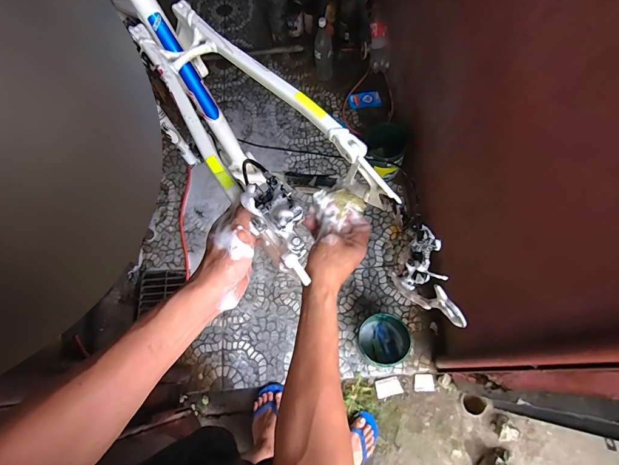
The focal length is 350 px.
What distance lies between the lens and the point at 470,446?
1.198 m

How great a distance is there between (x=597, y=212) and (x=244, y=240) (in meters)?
0.539

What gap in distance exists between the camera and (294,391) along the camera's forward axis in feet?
1.370

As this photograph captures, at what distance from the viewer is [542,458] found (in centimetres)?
118.4

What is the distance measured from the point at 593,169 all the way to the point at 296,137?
1251 mm

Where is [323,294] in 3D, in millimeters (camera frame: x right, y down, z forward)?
(18, 80, 456)

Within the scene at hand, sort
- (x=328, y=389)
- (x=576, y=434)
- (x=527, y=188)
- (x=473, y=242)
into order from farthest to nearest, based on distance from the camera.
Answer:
(x=576, y=434) > (x=473, y=242) > (x=527, y=188) > (x=328, y=389)

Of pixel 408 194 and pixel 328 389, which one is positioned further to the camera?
pixel 408 194

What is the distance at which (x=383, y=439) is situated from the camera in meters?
1.216

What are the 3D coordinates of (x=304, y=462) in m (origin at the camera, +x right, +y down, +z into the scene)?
(-0.006, 0.240, 0.374)

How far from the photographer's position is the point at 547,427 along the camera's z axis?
1.203 metres

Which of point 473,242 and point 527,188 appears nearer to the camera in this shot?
point 527,188

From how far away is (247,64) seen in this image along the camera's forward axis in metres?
0.478

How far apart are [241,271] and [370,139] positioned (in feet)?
3.951

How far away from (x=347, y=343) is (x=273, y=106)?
1.132 meters

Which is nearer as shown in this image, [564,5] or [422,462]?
[564,5]

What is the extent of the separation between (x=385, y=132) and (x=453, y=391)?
99.7 centimetres

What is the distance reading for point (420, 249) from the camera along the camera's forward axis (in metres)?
0.417

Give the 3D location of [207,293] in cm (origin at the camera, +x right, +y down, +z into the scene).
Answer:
(-10.3, 6.1, 35.5)

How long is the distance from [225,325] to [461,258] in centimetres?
88.2

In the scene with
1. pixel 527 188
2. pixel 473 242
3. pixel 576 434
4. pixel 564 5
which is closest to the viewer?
pixel 564 5

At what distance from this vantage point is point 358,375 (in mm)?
1255

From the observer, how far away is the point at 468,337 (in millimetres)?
1032
